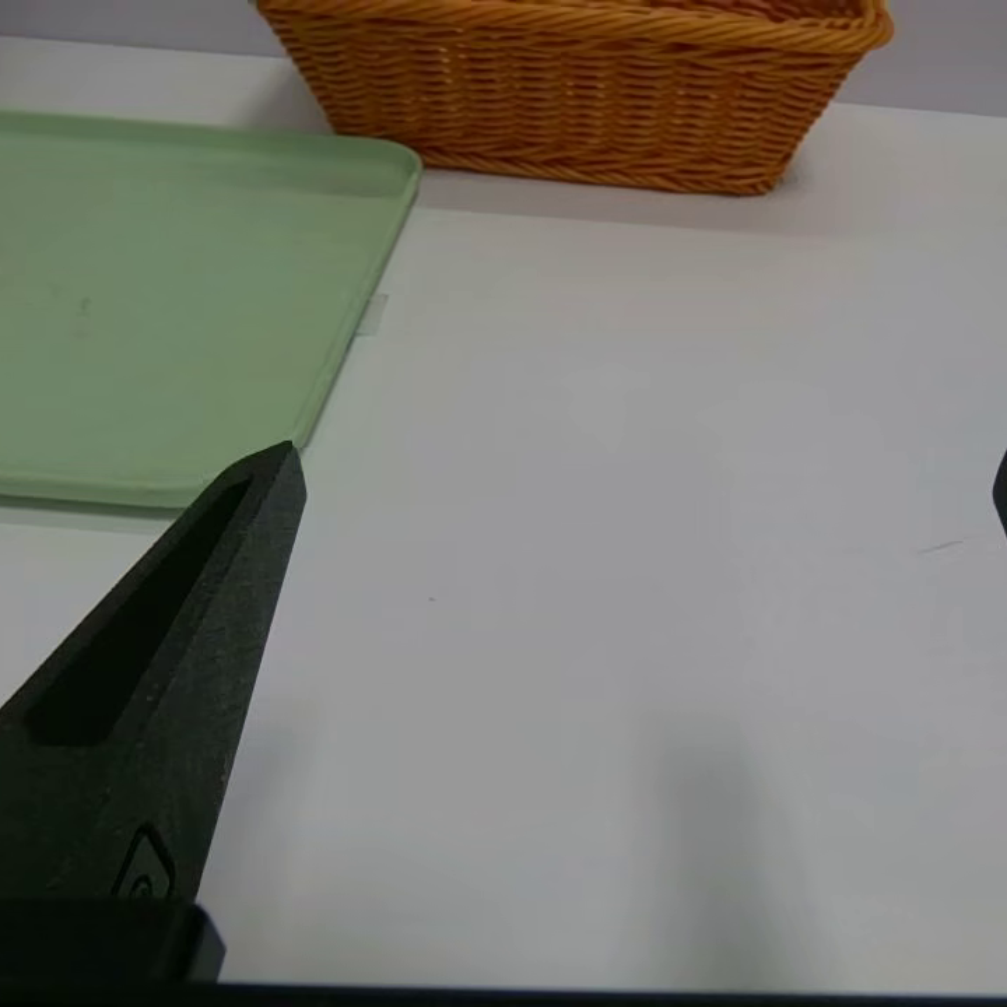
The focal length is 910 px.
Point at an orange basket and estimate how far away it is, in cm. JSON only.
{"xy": [613, 93], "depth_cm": 41.1}
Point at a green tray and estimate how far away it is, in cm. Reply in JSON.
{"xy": [10, 302], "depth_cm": 33.7}
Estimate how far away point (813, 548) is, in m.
0.268
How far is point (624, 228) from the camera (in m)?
0.419
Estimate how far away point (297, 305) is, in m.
0.347
